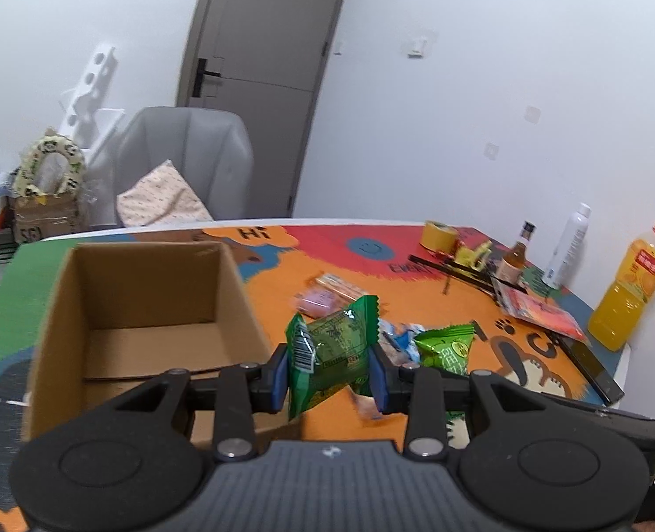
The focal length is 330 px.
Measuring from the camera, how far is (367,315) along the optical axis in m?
0.152

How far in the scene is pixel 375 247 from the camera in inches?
25.15

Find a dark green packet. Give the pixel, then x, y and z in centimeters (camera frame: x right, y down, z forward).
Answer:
(334, 354), at (0.3, 3.8, 13.8)

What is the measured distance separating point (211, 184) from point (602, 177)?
3.977 ft

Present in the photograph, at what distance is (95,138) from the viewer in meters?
1.323

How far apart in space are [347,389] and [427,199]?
1067 mm

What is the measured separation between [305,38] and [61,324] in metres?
2.076

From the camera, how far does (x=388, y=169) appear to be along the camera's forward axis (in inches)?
55.90

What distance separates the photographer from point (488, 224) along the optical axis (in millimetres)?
999

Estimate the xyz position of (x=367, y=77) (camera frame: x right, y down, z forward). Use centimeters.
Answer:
(20.2, -97.8, 148.6)

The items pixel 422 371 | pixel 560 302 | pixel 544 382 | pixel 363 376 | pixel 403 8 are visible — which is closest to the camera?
pixel 422 371

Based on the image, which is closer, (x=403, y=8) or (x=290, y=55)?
(x=403, y=8)

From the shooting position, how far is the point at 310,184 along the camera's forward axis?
205.8 cm

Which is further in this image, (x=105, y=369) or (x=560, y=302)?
(x=560, y=302)

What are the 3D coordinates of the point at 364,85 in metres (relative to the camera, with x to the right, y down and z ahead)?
(0.191, -0.933, 1.506)

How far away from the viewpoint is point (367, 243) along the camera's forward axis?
642 mm

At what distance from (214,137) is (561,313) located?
1102mm

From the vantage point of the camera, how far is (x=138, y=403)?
7.7 cm
